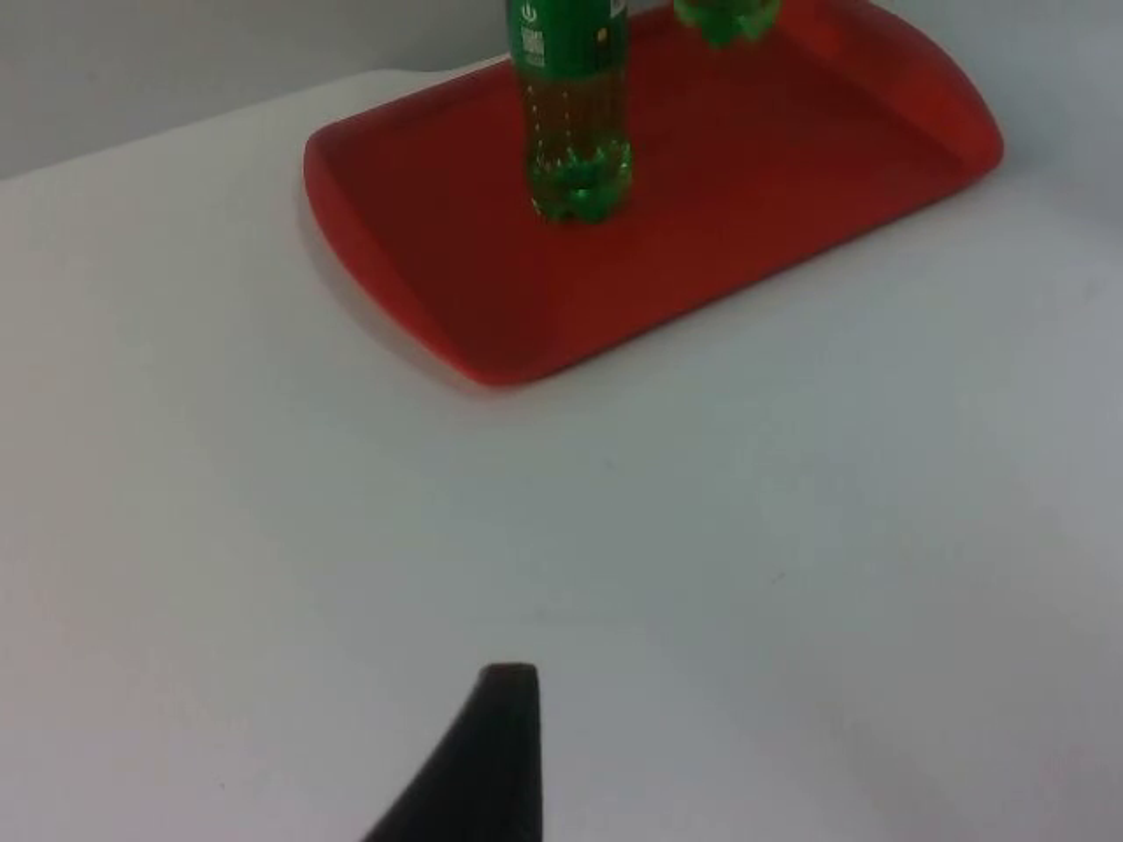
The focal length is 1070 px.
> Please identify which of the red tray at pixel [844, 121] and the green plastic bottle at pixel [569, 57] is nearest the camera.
green plastic bottle
